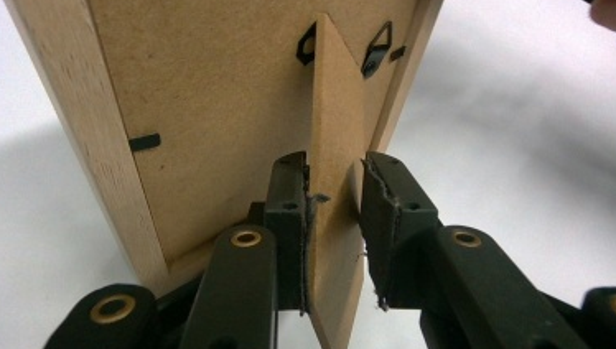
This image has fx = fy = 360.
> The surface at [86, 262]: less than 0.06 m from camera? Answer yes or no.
No
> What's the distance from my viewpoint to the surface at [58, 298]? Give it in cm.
11.8 cm
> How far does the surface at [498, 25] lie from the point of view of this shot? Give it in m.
0.313 m
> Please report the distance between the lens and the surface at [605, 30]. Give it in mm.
368 mm
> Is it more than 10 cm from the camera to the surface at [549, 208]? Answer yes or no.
Yes
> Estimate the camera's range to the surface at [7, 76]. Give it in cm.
16.0 cm
